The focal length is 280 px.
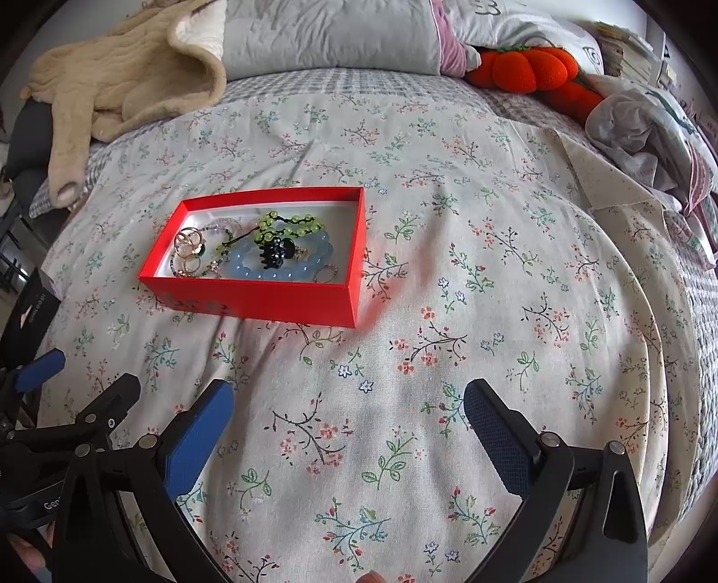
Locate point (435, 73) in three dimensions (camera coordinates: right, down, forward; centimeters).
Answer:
(21.5, -58.8, 49.9)

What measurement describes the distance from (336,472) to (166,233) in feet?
0.792

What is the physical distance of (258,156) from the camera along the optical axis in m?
0.370

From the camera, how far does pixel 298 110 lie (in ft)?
1.216

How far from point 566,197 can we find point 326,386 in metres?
0.427

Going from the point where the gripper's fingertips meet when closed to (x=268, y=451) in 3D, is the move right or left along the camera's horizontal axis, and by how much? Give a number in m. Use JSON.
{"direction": "left", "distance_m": 0.056}

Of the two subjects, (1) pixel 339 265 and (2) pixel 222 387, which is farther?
(1) pixel 339 265

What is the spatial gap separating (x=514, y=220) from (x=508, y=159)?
0.166m

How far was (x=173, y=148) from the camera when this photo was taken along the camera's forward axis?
39.9 centimetres

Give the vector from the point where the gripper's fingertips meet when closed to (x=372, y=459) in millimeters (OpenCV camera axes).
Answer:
(13, 63, 28)

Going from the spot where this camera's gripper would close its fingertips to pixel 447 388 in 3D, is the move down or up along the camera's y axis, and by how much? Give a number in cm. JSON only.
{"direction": "down", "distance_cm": 2.3}

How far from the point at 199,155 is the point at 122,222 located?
0.619ft

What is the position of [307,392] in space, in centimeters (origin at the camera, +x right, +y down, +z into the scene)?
(-3.0, 6.1, 18.3)

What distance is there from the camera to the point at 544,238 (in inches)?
9.57

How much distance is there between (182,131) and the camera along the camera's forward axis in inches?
15.20

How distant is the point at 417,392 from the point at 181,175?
451mm

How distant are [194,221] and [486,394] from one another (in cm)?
27.3

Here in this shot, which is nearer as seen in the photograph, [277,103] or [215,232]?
[215,232]

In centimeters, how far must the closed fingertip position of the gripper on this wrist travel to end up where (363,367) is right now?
6.2

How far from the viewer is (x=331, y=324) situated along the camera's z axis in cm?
20.3

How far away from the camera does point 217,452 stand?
0.165 meters

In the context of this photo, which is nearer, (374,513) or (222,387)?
(222,387)

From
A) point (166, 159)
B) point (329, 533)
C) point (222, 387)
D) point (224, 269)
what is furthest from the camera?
point (166, 159)

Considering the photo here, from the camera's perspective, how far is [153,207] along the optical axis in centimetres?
30.3

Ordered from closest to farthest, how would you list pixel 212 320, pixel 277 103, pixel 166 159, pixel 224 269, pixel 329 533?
1. pixel 329 533
2. pixel 224 269
3. pixel 212 320
4. pixel 277 103
5. pixel 166 159

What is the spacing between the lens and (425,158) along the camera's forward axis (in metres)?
0.347

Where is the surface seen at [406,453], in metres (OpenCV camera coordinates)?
(0.036, 0.098, 0.159)
